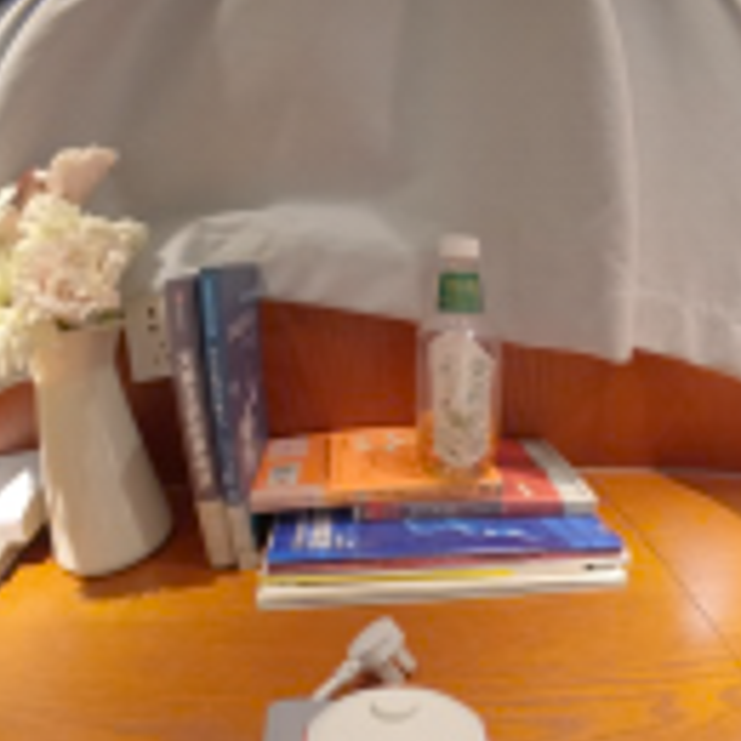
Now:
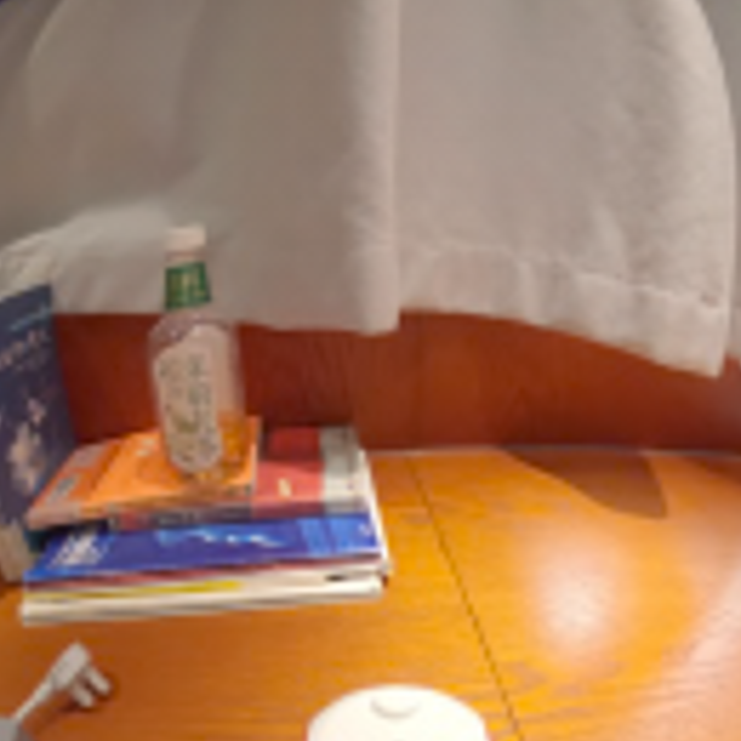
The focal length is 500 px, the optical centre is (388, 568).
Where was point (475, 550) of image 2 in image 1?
[675, 551]
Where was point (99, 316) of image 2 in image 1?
[312, 308]
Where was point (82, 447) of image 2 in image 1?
[277, 439]
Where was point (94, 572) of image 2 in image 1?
[359, 556]
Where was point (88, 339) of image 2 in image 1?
[296, 329]
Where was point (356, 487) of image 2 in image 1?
[583, 492]
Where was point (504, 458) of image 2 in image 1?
[661, 478]
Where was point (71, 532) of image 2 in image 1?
[301, 519]
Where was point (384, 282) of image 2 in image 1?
[628, 320]
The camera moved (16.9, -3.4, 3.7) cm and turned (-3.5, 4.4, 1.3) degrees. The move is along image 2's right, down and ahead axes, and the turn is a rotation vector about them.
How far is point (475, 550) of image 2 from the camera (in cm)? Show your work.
Same point in image 1: (675, 551)
Lens distortion: too large to triangulate
Depth ≈ 39.8 cm
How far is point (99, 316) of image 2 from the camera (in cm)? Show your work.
Same point in image 1: (312, 308)
Lens distortion: too large to triangulate
Depth ≈ 37.9 cm
